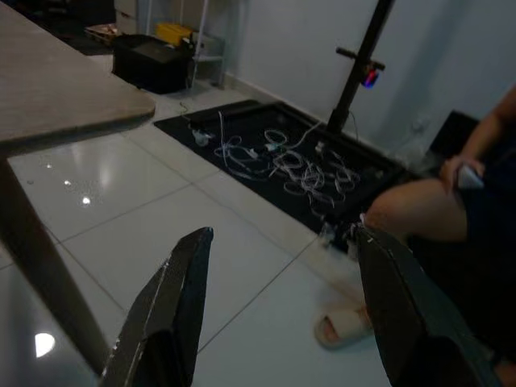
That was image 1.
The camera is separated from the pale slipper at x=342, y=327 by 903 mm.
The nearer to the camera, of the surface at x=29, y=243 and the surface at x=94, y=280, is the surface at x=29, y=243.
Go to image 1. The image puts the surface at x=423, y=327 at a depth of 67 mm.
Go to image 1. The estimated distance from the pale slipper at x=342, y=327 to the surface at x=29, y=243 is 806 mm.
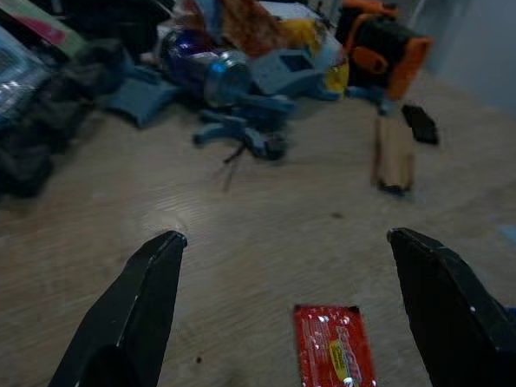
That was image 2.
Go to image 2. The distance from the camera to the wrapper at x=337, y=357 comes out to 180 mm.
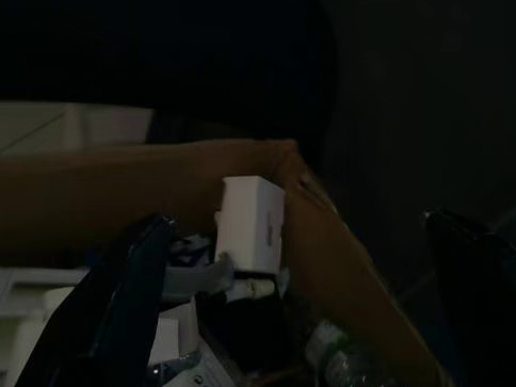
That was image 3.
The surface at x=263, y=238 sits 388 mm from the camera.
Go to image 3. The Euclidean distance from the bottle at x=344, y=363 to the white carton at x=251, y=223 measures 139 mm.
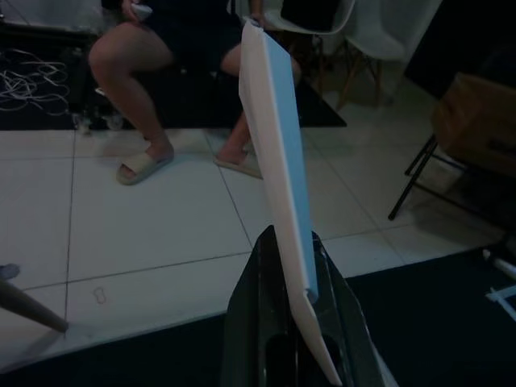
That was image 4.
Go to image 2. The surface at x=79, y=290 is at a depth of 188 mm.
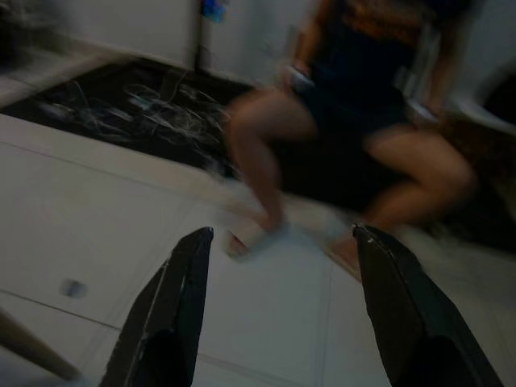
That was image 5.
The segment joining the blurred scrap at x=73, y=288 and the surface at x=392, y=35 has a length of 1071 mm.
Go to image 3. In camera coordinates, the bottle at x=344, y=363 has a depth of 364 mm.
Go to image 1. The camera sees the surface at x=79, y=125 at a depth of 276 mm.
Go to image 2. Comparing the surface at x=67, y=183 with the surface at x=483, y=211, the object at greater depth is the surface at x=483, y=211.
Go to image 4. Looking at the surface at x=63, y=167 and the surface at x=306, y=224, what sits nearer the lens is the surface at x=306, y=224.
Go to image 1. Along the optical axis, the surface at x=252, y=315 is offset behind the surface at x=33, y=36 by 457 mm.
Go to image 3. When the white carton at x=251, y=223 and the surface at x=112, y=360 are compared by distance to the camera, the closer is the surface at x=112, y=360.
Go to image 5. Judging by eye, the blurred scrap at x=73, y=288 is 853 mm from the camera.
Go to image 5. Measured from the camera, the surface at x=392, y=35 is 860 mm away.
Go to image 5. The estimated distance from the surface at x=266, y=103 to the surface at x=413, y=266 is 818 mm.
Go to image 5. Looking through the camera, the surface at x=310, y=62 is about 936 mm away.
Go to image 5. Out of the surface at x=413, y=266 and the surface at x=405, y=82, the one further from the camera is the surface at x=405, y=82.
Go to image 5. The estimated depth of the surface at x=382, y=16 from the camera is 848 mm.
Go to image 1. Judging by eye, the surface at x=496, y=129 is 861 mm from the camera.
